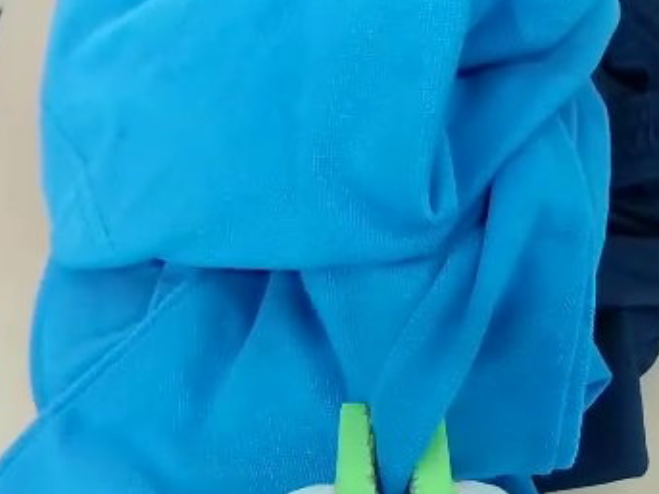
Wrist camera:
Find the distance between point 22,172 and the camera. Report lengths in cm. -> 35.6 cm
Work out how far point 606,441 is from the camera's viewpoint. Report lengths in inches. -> 10.3 in
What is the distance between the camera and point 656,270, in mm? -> 255 mm
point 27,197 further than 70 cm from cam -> No
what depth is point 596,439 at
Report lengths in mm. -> 263 mm
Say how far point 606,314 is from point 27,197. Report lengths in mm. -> 295 mm
